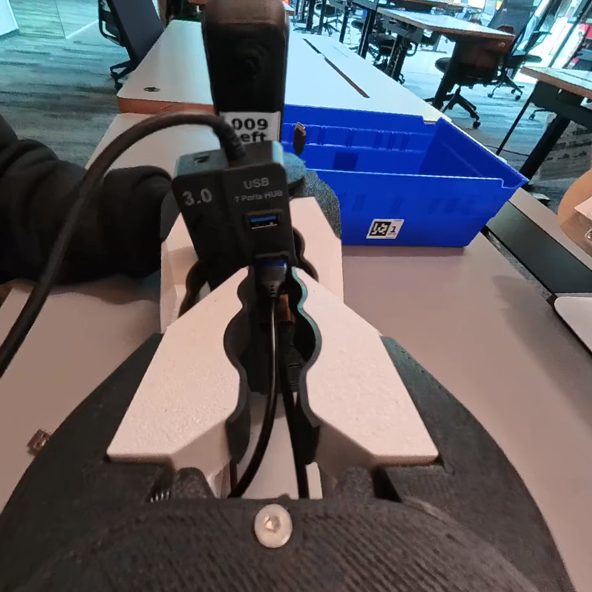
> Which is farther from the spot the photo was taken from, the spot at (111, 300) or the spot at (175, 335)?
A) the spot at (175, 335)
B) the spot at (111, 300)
B
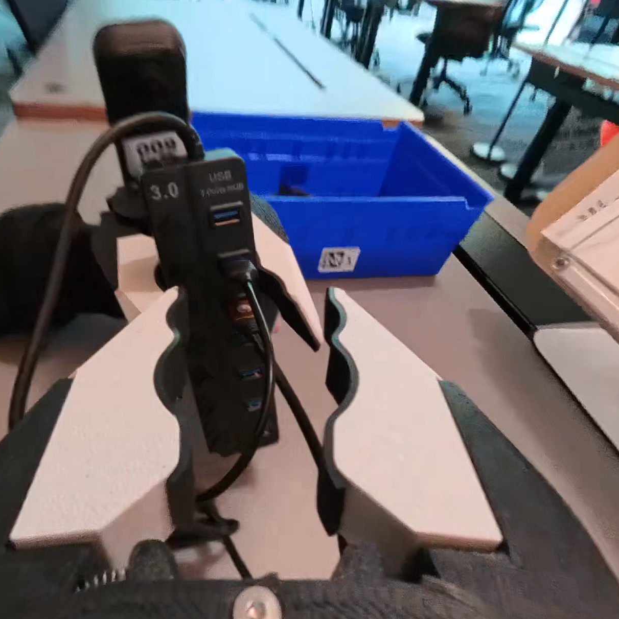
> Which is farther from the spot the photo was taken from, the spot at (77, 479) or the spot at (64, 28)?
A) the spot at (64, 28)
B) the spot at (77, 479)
A
